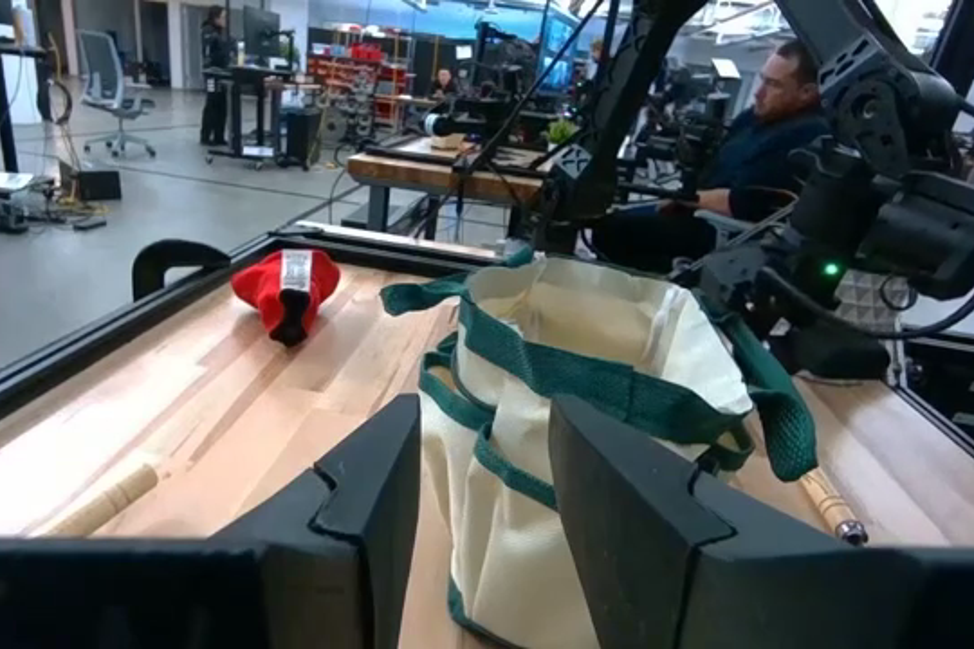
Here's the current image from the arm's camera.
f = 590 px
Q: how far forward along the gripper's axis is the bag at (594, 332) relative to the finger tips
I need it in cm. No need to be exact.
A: Close to 25 cm.
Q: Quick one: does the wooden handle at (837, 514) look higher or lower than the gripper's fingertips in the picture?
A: The wooden handle at (837, 514) is lower in the picture.
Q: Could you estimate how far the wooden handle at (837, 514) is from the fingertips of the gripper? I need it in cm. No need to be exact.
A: Close to 38 cm.
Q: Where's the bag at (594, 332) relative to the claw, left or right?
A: Looks like right.
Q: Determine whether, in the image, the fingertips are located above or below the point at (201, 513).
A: In the image, the fingertips are above the point at (201, 513).
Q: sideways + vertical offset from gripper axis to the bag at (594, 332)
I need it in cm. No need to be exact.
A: Go 9 cm to the right and 7 cm down.
